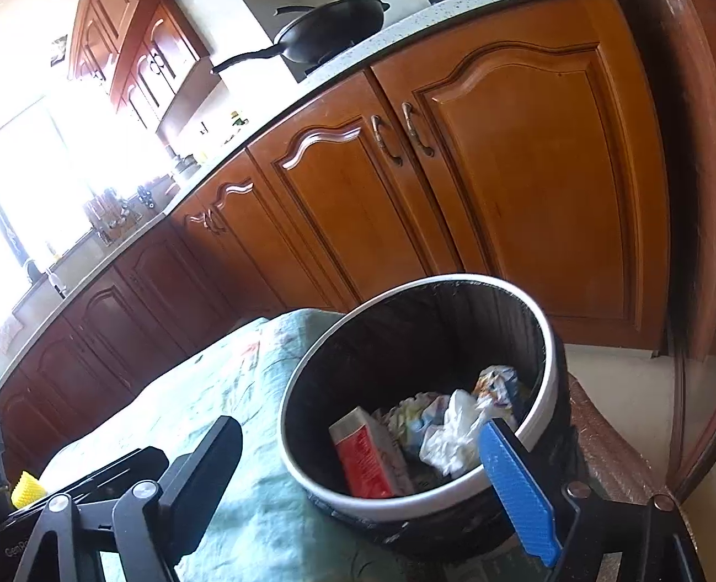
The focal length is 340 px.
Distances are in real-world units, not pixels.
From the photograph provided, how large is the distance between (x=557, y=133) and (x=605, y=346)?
48.4 cm

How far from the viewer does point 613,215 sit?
1.501 feet

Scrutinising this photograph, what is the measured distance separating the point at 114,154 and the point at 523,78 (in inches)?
96.42

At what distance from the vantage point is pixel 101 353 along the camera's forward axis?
4.104ft

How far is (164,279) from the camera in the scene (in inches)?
58.86

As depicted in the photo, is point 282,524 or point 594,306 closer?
point 282,524

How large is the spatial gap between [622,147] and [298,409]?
0.577 meters

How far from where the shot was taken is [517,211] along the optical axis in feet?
1.896

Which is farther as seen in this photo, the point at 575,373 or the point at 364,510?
the point at 575,373

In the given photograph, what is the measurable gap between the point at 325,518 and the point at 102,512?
6.60 inches

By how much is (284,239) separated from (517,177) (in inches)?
28.97

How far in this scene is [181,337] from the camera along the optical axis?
1546 mm

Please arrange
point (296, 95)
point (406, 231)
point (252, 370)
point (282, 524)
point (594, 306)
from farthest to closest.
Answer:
1. point (406, 231)
2. point (296, 95)
3. point (594, 306)
4. point (252, 370)
5. point (282, 524)

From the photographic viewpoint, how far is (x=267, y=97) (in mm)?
1078

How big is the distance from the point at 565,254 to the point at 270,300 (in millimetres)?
1151

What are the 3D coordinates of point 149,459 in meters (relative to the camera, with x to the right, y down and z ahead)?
(-0.110, 0.085, 0.137)

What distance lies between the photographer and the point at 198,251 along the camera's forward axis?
1.530 m

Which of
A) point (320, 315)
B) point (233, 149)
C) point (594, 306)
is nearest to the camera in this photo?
point (320, 315)

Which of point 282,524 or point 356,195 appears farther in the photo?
point 356,195

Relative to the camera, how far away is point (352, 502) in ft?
0.503

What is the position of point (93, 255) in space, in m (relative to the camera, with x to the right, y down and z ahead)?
(-1.555, -0.258, 1.560)

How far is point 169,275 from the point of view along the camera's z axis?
1.514 metres

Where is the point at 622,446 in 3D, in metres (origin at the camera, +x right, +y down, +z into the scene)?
(0.367, 0.200, 0.325)
